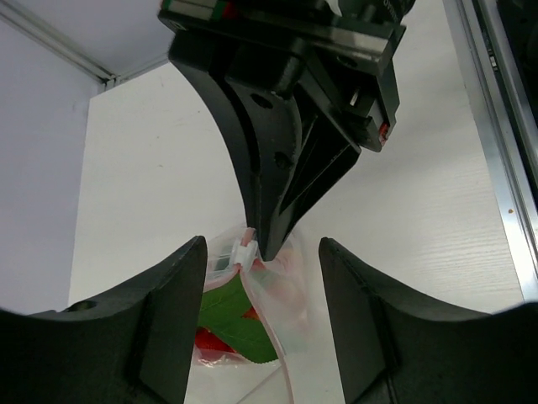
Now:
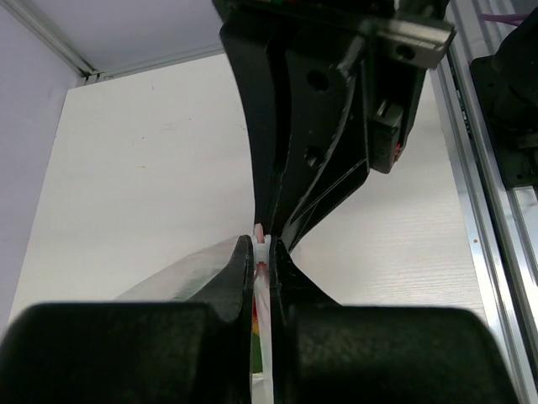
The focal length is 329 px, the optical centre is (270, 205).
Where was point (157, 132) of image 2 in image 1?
[170, 129]
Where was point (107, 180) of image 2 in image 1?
[131, 182]
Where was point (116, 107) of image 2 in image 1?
[132, 109]
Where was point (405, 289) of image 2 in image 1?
[428, 271]
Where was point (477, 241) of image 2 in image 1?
[512, 210]
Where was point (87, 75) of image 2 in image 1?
[106, 80]
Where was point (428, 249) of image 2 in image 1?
[452, 225]
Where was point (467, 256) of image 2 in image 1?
[499, 230]
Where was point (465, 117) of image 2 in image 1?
[494, 63]
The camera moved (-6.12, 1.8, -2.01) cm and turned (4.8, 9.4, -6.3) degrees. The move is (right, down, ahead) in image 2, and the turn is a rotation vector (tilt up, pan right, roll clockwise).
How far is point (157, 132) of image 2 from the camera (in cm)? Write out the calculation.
Match in image 1: (170, 129)
Lens distortion: small
Without the rotation = (170, 129) rotated by (-4.8, -9.4, 6.3) degrees = (118, 140)
Disparity in x = 118 − 157 = -39 px
Pixels from centre = 118 − 270 = -152 px
Depth = (focal length × move right − pixels from centre × move ahead) / disparity = (329 × (-6.12) − (-152) × (-2.01)) / (-39) = (-2013.48 − 305.52) / (-39) = -2319 / (-39) = 59.5 cm
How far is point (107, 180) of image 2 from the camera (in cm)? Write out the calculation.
Match in image 1: (131, 182)
Lens distortion: small
Without the rotation = (131, 182) rotated by (-4.8, -9.4, 6.3) degrees = (65, 189)
Disparity in x = 65 − 107 = -42 px
Pixels from centre = 65 − 270 = -205 px
Depth = (focal length × move right − pixels from centre × move ahead) / disparity = (329 × (-6.12) − (-205) × (-2.01)) / (-42) = (-2013.48 − 412.05) / (-42) = -2425.53 / (-42) = 57.8 cm
